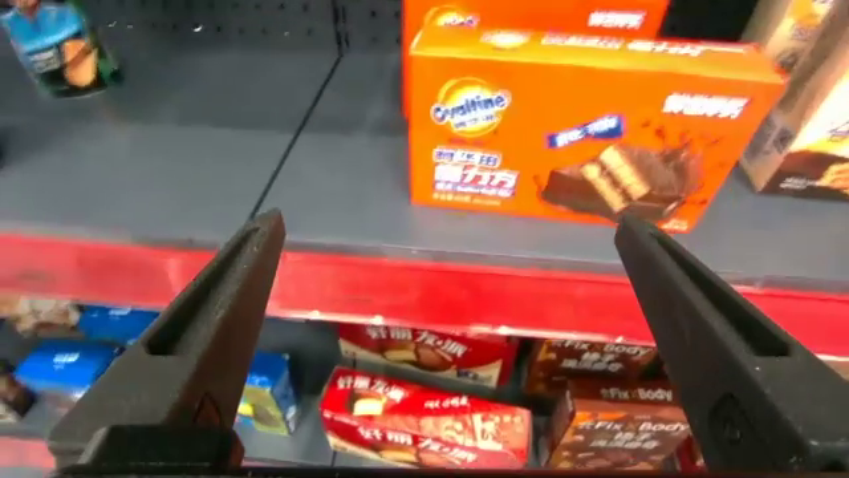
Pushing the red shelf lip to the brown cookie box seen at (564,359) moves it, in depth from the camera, farther
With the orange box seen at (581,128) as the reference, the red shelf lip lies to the left in the picture.
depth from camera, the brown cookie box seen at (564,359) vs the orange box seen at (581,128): farther
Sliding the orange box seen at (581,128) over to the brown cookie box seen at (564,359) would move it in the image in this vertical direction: down.
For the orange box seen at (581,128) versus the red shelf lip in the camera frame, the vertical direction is up.
